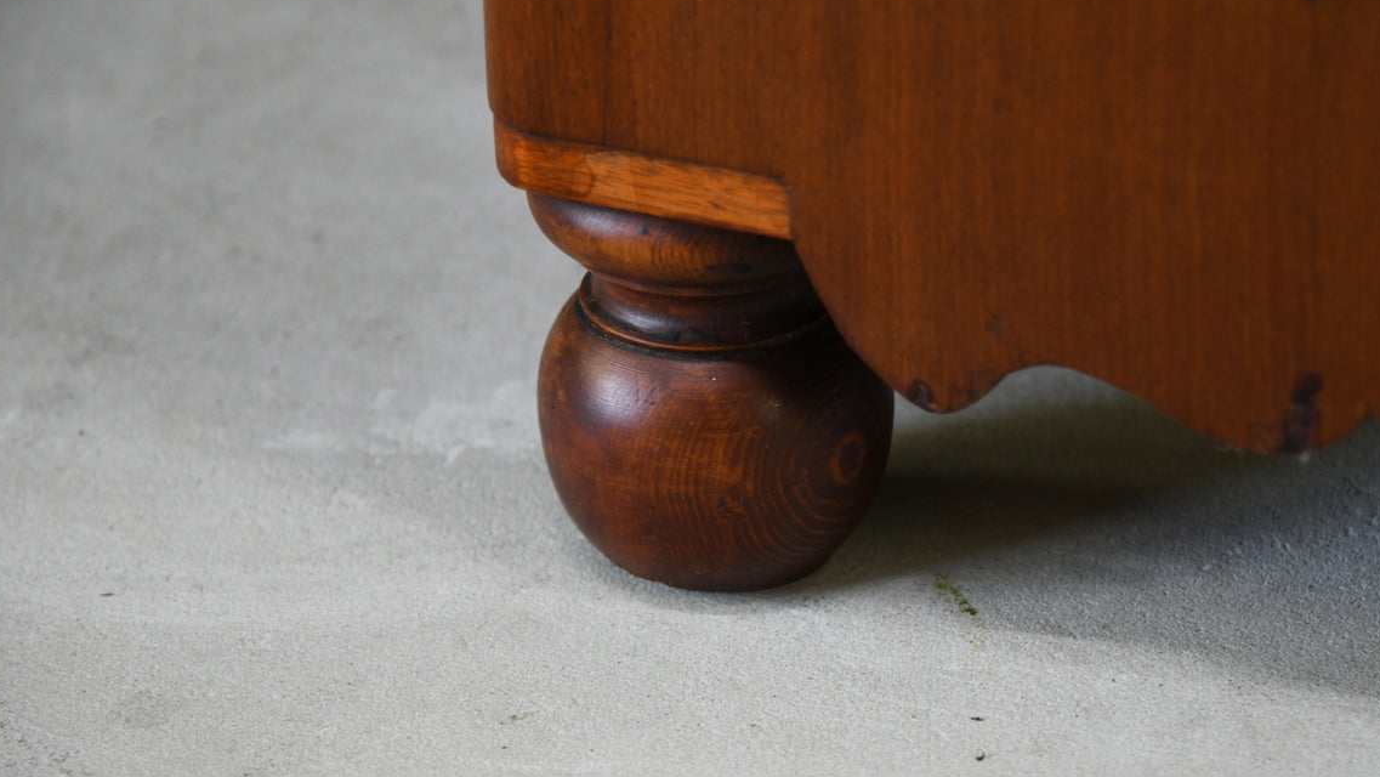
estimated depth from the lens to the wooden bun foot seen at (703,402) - 70.2 cm
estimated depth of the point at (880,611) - 74.0 cm
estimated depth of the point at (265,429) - 84.5 cm
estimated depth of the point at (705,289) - 70.2 cm
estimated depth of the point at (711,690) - 70.7 cm
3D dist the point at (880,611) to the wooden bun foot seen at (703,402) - 8.4 cm
